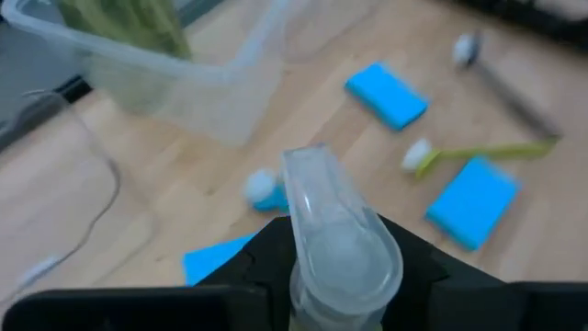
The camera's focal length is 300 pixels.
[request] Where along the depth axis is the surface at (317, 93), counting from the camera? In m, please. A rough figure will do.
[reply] The picture puts the surface at (317, 93) at a depth of 0.44 meters.
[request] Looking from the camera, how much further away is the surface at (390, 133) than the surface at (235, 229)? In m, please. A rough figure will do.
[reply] The extra depth of the surface at (390, 133) over the surface at (235, 229) is 0.07 meters.
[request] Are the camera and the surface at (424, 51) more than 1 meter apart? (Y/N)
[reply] N
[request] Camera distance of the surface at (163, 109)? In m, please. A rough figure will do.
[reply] Along the camera's viewing axis, the surface at (163, 109) is 0.35 meters out.
